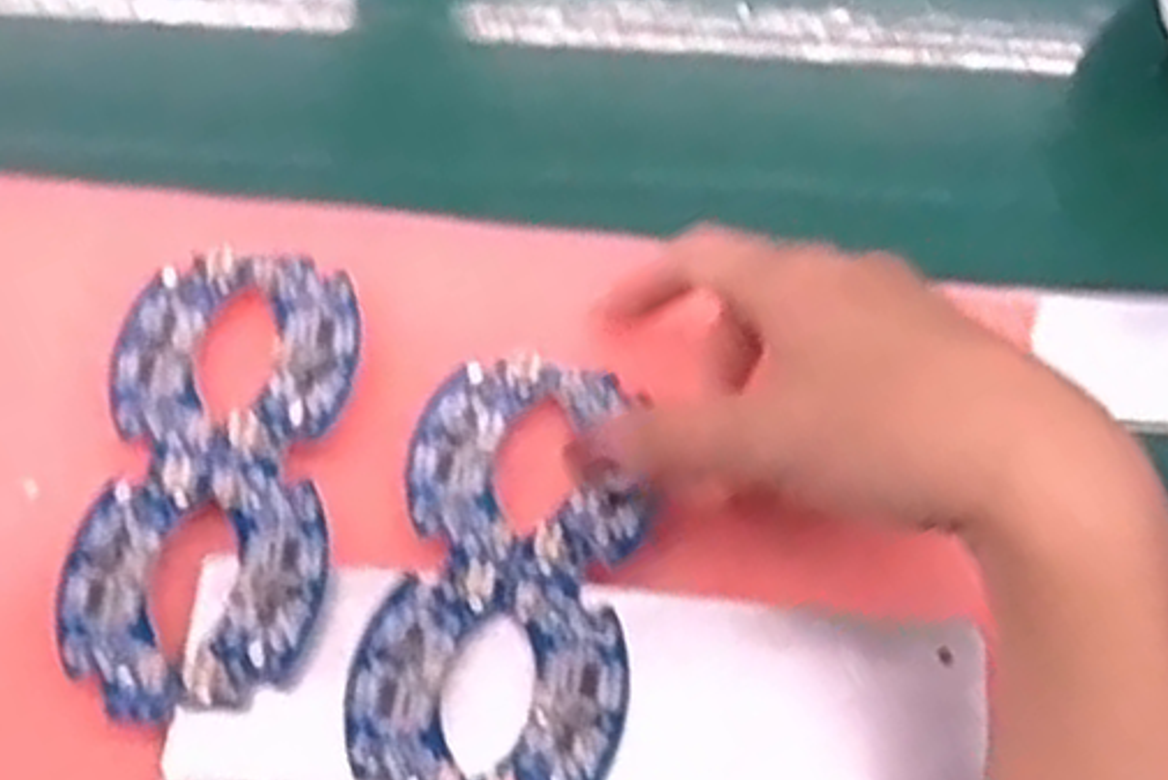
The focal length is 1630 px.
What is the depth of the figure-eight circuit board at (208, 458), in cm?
42.6
